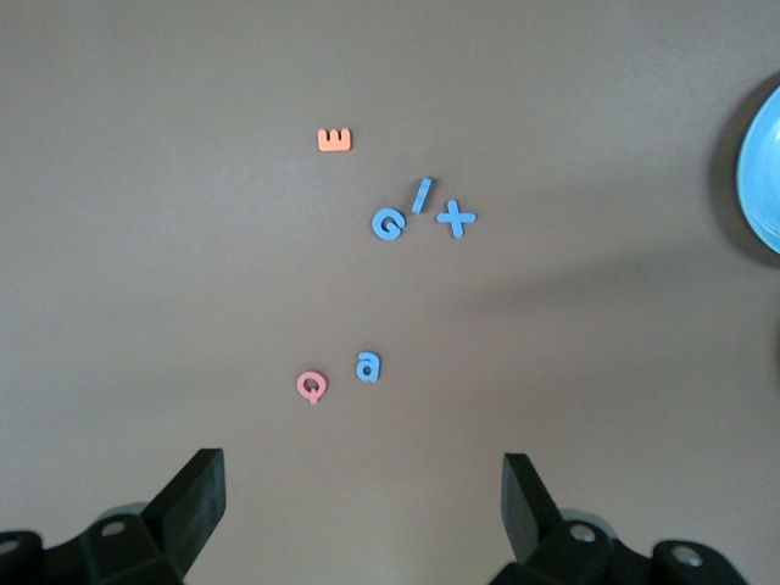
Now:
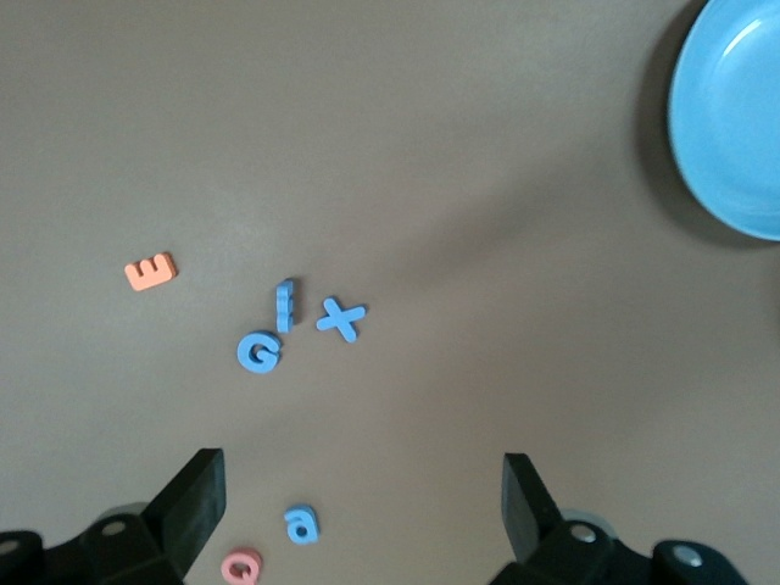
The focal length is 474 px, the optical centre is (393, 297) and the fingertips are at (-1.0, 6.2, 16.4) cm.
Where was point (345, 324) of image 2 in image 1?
[457, 223]
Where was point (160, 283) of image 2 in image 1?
[338, 150]
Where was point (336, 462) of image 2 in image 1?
[411, 326]
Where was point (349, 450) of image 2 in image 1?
[424, 319]
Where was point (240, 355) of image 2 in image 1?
[375, 221]
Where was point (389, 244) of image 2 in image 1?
[509, 176]
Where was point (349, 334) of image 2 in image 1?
[457, 231]
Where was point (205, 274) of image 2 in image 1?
[371, 155]
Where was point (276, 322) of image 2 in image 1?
[408, 206]
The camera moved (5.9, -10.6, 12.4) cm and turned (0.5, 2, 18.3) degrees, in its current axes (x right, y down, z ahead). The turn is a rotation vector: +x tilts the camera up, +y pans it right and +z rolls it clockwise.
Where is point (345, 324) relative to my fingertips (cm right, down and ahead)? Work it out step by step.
Match in image 1: (457, 223)
Lens distortion: small
Corrected for the turn = (457, 223) rotated by (-0.5, -2, -18.3) degrees = (415, 214)
Disparity in y = 214 - 324 = -110 px
Pixels from centre = 214 - 297 = -83 px
Depth = (focal length * move down - pixels from centre * move ahead) / disparity = (474 * (-10.6) - (-83) * 12.4) / (-110) = (-5024.4 - (-1029.2)) / (-110) = -3995.2 / (-110) = 36.3 cm
Right of the camera = (x - centre x) * depth / focal length = (345 - 393) * 36.3 / 474 = -3.7 cm
Down from the camera = (y - centre y) * depth / focal length = (324 - 297) * 36.3 / 474 = 2.1 cm
Offset = (right, down, depth) - fingertips = (-3.7, 2.1, 36.3) - (-1.0, 6.2, 16.4) = (-2.7, -4.1, 19.9) cm
Would the fingertips close on that exact spot? no
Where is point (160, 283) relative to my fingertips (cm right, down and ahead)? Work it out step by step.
Match in image 1: (338, 150)
Lens distortion: small
Corrected for the turn = (338, 150) rotated by (-0.5, -2, -18.3) degrees = (279, 181)
Disparity in x = 279 - 160 = 119 px
Pixels from centre = 279 - 393 = -114 px
Depth = (focal length * move right - pixels from centre * move ahead) / disparity = (474 * 5.9 - (-114) * 12.4) / 119 = (2796.6 - (-1413.6)) / 119 = 4210.2 / 119 = 35.4 cm
Right of the camera ~ -17.6 cm
Down from the camera ~ -1.1 cm
Offset = (right, down, depth) - fingertips = (-17.6, -1.1, 35.4) - (-1.0, 6.2, 16.4) = (-16.6, -7.3, 19.0) cm
Would the fingertips close on that exact spot? no
